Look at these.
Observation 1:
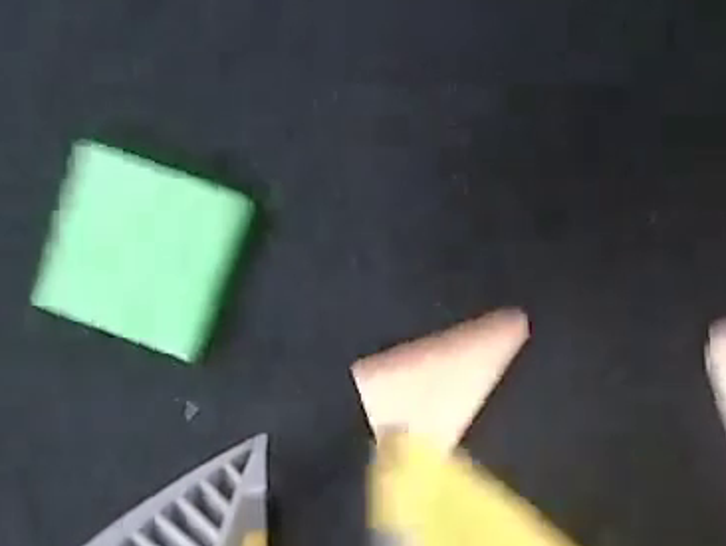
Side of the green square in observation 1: left.
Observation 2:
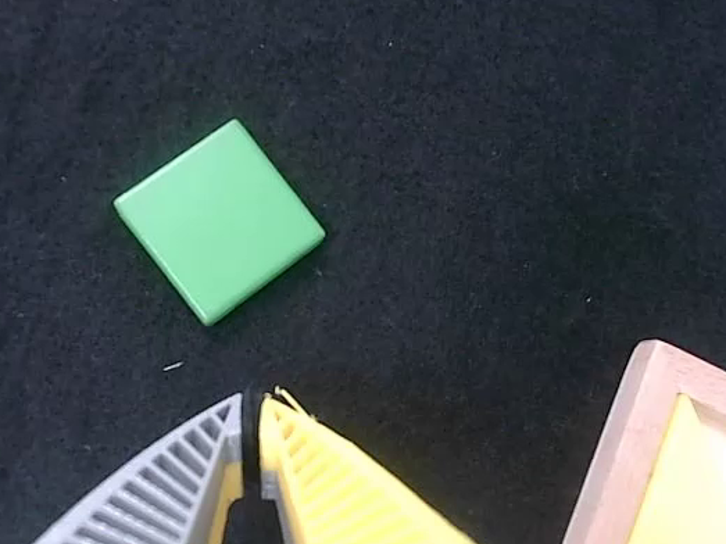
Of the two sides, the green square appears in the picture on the left.
